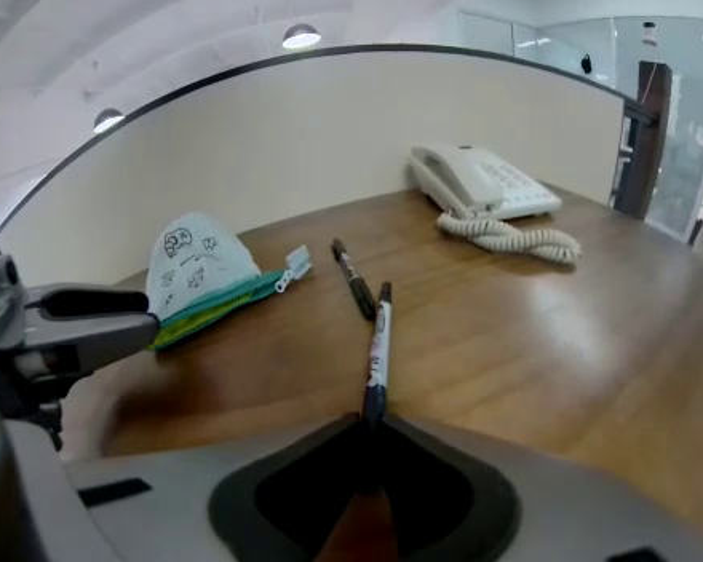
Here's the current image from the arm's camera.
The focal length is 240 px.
### Can you tell how far the black pen at x=374, y=348 is from the camera? Write "none" for anything that's not in the picture.
Relative to the camera, the black pen at x=374, y=348 sits at a depth of 14.7 centimetres.

